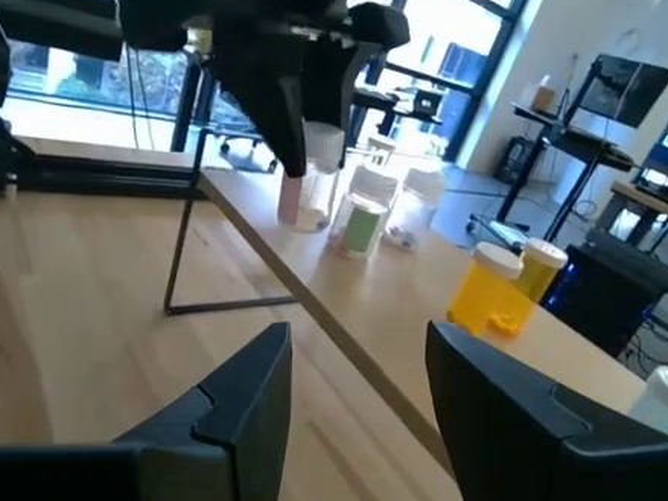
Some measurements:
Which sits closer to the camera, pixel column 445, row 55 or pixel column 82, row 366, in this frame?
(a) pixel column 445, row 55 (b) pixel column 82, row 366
(b)
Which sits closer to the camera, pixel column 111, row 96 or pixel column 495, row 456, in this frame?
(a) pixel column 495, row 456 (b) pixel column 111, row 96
(a)
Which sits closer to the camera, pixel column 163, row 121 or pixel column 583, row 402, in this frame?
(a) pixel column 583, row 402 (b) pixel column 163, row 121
(a)
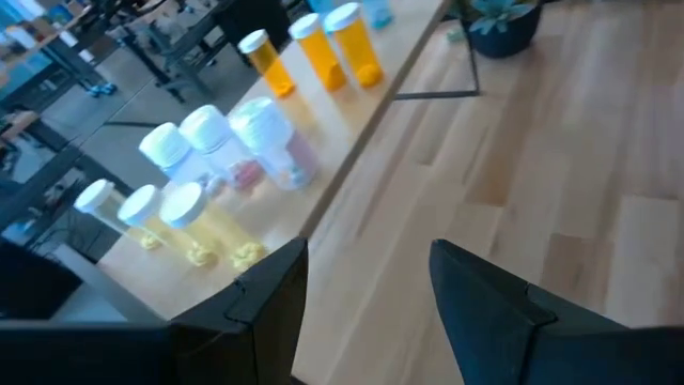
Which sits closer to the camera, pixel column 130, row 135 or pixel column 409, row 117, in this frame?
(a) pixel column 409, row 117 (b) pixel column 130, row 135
(a)
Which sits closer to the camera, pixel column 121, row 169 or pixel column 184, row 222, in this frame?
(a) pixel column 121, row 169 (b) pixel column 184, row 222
(b)
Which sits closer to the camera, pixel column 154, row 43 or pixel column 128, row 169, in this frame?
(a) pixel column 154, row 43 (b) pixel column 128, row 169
(b)
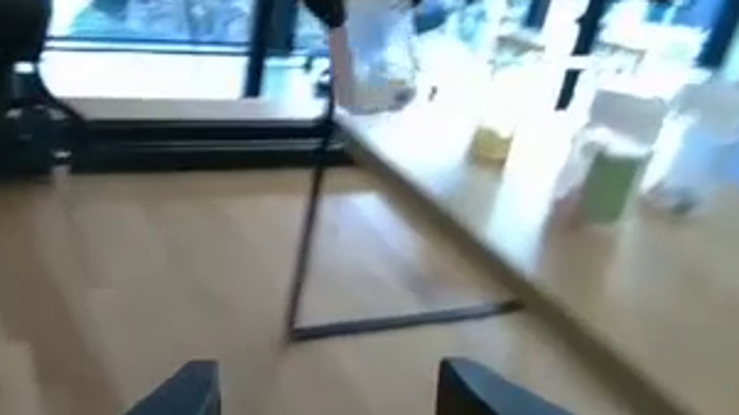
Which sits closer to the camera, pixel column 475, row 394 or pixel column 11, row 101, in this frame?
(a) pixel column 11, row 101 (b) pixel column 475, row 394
(b)
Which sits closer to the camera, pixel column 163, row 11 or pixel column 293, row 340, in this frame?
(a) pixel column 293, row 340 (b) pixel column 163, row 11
(a)
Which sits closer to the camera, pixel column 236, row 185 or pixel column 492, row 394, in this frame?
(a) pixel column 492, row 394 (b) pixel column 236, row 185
(a)
